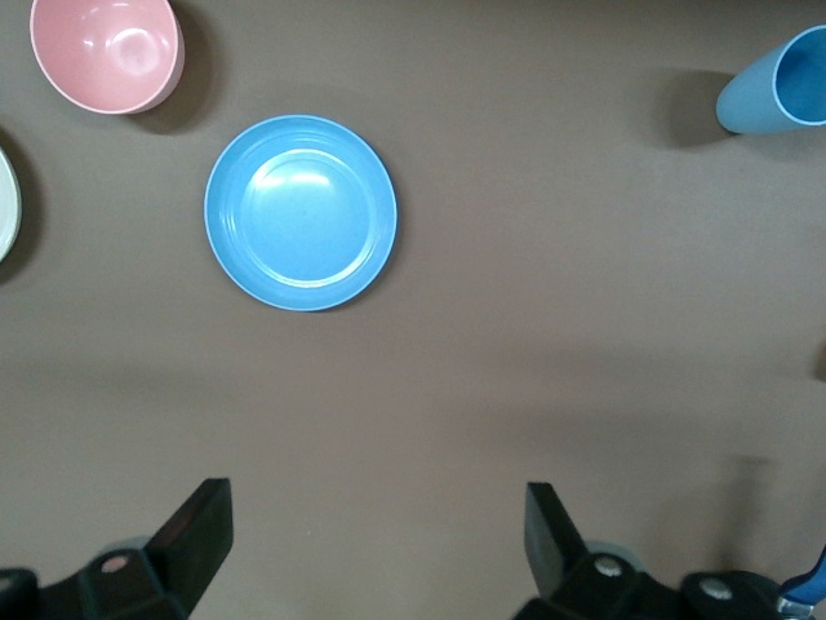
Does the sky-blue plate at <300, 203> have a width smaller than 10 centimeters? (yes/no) no
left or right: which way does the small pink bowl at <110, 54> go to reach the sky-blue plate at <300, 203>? right
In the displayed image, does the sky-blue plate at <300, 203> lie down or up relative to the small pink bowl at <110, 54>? down
